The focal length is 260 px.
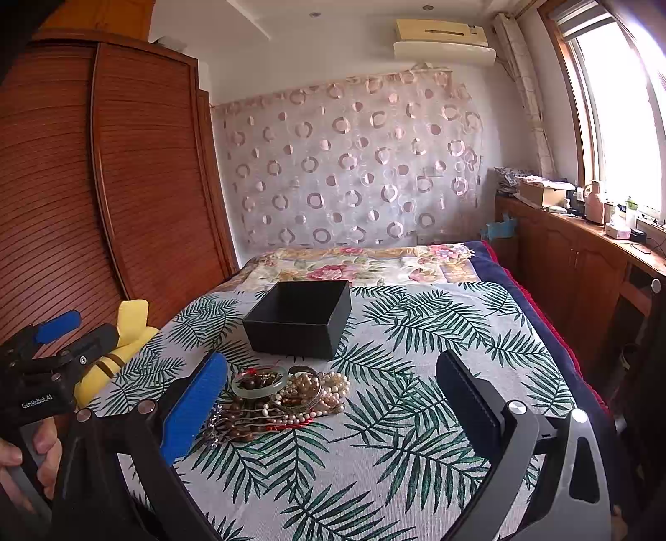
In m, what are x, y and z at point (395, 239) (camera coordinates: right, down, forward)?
(0.562, -0.280, 2.258)

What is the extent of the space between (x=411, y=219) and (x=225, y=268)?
1.564m

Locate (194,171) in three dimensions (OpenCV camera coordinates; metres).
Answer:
(-0.776, -0.564, 1.220)

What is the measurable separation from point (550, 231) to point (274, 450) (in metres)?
1.751

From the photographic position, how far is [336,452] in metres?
0.202

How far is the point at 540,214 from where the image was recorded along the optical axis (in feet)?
4.106

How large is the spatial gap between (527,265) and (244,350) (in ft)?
6.205

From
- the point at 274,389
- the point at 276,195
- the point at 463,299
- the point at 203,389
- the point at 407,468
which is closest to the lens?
the point at 203,389

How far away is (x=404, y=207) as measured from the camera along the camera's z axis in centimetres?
213.3

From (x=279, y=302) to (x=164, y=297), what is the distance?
0.877m

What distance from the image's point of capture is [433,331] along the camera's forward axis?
1.154 ft

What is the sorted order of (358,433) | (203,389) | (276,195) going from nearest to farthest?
(203,389)
(358,433)
(276,195)

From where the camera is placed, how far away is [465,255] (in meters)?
1.312

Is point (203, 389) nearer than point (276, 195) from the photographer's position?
Yes

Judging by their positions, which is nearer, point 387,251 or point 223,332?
point 223,332

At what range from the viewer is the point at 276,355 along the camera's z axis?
355mm

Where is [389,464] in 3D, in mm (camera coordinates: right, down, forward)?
(52, 175, 181)

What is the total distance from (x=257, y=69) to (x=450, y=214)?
7.390 feet

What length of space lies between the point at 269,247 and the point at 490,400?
2.523 metres

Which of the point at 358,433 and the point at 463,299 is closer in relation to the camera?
the point at 358,433

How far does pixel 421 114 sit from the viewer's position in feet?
5.834

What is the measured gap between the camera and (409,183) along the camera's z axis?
2050 millimetres

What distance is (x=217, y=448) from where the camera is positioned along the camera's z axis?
20.8cm
